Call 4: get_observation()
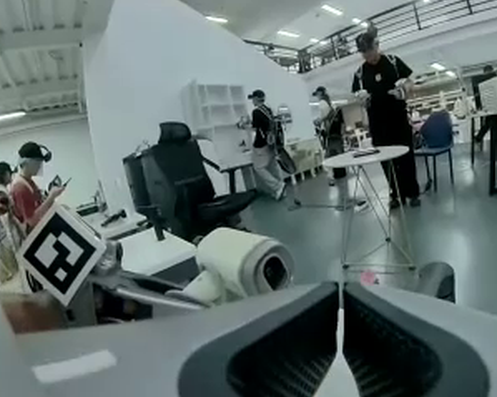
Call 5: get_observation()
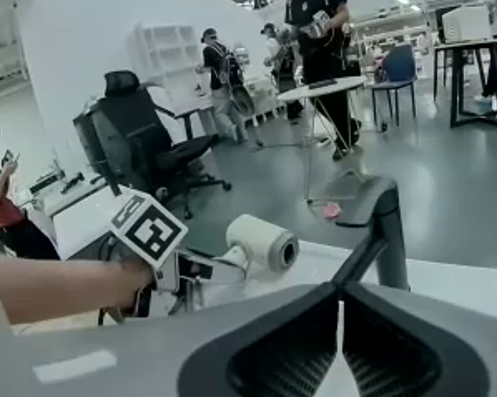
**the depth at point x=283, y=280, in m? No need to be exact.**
That's 0.4 m.

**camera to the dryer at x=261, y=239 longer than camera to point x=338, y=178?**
no

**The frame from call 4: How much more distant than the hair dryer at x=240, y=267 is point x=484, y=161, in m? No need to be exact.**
Estimated 1.9 m.

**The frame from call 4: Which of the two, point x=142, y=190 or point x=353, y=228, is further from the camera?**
Point x=142, y=190 is further.

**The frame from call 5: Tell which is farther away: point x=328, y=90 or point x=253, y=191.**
That's point x=253, y=191.

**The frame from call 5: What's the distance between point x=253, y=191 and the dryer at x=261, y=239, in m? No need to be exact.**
Estimated: 1.5 m.

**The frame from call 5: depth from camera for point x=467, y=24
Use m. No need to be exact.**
About 1.0 m from the camera.

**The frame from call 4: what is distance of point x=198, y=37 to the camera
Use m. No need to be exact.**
That's 3.6 m.

